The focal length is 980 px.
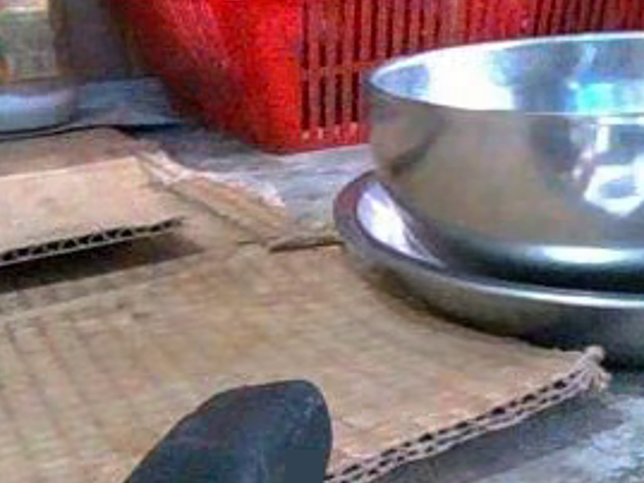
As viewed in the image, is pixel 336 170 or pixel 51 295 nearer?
pixel 51 295

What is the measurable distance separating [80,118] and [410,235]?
0.354 m

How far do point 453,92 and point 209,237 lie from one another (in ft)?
0.318

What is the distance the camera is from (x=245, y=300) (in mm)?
280

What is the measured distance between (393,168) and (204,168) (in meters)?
0.247

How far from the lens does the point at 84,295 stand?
295 millimetres

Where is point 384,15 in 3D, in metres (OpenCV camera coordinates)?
(0.032, -0.109, 0.481)

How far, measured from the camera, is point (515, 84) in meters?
0.299

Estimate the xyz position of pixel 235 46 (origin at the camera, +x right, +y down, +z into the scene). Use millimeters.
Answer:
(-38, -90, 472)

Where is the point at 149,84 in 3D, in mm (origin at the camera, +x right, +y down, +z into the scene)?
(-105, -97, 639)

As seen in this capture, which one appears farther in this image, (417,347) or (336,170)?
(336,170)

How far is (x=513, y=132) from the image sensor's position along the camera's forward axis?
0.664ft

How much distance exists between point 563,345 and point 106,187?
22.9 cm

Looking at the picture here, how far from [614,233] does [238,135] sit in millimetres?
343

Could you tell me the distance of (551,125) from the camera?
19.7cm

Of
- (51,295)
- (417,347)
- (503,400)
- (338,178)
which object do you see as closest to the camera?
(503,400)

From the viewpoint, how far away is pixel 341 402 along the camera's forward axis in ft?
0.680

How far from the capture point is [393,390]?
0.207 m

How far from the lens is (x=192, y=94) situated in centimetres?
56.5

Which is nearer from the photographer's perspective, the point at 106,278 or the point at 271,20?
the point at 106,278

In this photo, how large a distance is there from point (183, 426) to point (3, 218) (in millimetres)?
297

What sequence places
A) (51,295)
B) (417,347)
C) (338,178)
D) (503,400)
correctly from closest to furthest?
1. (503,400)
2. (417,347)
3. (51,295)
4. (338,178)

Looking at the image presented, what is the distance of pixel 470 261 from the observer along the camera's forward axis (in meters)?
0.228
